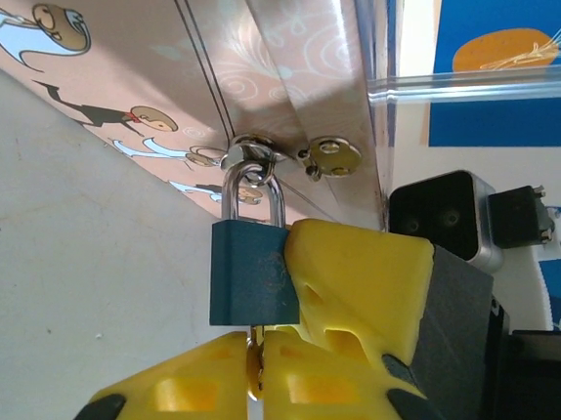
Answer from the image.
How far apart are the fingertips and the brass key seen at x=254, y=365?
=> 0.8cm
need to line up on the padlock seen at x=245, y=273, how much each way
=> Left by 0.2cm; up by 1.9cm
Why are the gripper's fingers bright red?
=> They're yellow, not red.
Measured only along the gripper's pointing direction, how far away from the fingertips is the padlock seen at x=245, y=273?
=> 0.5cm
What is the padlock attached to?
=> It hangs from a metal clasp on a pinkish box decorated with cartoon figures.
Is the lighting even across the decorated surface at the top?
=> No, part of it is in shadow while other parts are brighter.
